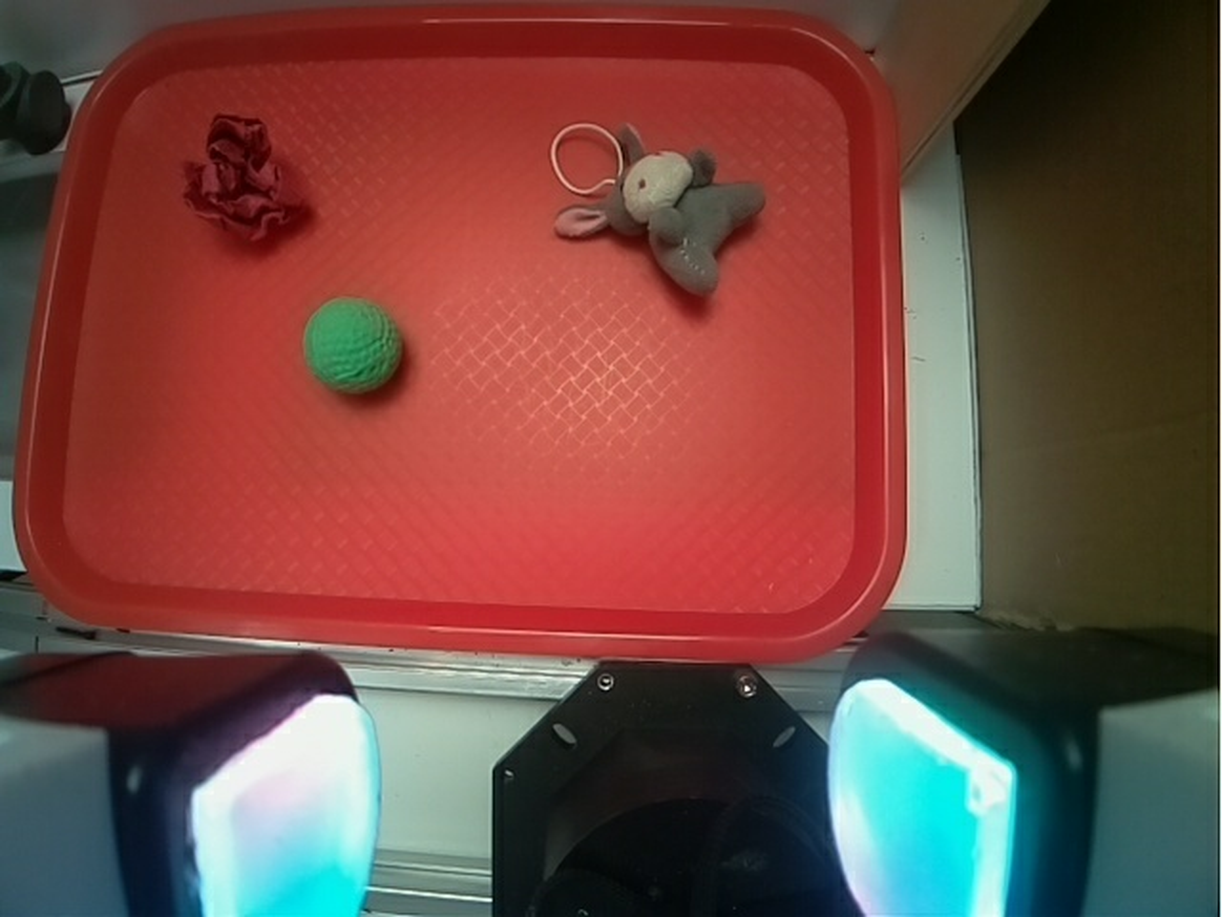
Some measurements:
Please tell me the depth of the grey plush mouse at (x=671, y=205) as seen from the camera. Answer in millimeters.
256 mm

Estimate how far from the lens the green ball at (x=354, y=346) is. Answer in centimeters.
25.8 cm

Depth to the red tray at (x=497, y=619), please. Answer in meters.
0.276 m

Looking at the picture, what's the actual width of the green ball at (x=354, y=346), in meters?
0.040 m

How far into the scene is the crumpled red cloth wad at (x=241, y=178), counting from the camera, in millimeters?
270 mm

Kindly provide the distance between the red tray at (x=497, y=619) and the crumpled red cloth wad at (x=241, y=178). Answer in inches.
8.9 in

